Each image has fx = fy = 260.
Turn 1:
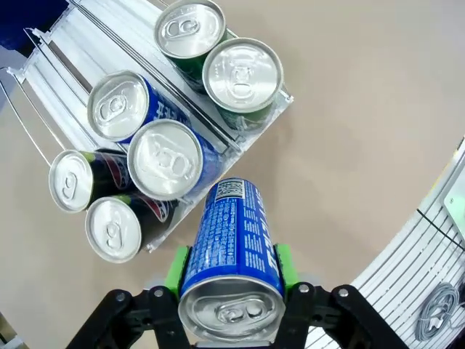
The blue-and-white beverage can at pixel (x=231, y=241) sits 0.127 m from the camera.
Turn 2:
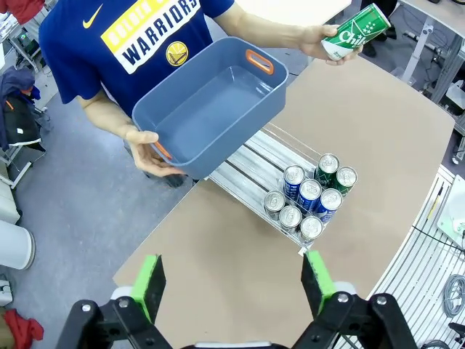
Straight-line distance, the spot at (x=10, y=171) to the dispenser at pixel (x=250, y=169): 2.956 m.
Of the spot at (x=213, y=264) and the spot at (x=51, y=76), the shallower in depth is the spot at (x=213, y=264).
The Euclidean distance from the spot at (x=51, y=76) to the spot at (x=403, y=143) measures 3.862 m.
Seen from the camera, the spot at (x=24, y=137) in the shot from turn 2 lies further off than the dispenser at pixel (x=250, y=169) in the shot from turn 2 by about 0.946 m.
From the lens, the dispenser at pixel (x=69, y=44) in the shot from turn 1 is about 0.308 m away.
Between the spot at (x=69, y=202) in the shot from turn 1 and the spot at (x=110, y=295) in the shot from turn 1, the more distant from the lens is the spot at (x=69, y=202) in the shot from turn 1.
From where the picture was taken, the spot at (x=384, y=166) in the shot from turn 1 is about 0.296 m away.
